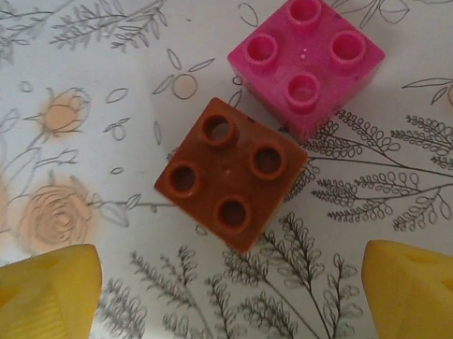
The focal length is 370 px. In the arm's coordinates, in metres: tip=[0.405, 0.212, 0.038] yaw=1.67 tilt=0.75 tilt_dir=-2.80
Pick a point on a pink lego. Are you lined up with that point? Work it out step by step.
Pink lego: at (307, 60)
Going straight down, the gripper lands at: (245, 256)
Offset right in the picture ≈ 0.022 m
Offset up in the picture ≈ 0.052 m
Picture right, in the arm's axes = (cos(yaw), sin(yaw)) = (cos(1.67), sin(1.67)) = (-0.099, 0.995)
Picture up, in the arm's axes = (-sin(yaw), cos(yaw)) = (-0.995, -0.099)
Move = offset right · picture right + offset up · picture up = 0.022 · (-0.099, 0.995) + 0.052 · (-0.995, -0.099) = (-0.054, 0.017) m
New position = tip + move = (0.405, 0.212) + (-0.054, 0.017) = (0.351, 0.229) m
Distance to move = √((-0.054)² + 0.017²) = 0.057 m
Lined up (within 0.02 m)? 0.057 ≥ 0.02, so no
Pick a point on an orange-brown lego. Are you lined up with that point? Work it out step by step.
Orange-brown lego: at (232, 173)
Going straight down, the gripper lands at: (245, 256)
Offset right in the picture ≈ 0.000 m
Offset up in the picture ≈ 0.022 m
Picture right, in the arm's axes = (cos(yaw), sin(yaw)) = (cos(1.67), sin(1.67)) = (-0.099, 0.995)
Picture up, in the arm's axes = (-sin(yaw), cos(yaw)) = (-0.995, -0.099)
Move = offset right · picture right + offset up · picture up = 0.000 · (-0.099, 0.995) + 0.022 · (-0.995, -0.099) = (-0.022, -0.002) m
New position = tip + move = (0.405, 0.212) + (-0.022, -0.002) = (0.383, 0.210) m
Distance to move = √((-0.022)² + (-0.002)²) = 0.022 m
Lined up (within 0.02 m)? 0.022 ≥ 0.02, so no
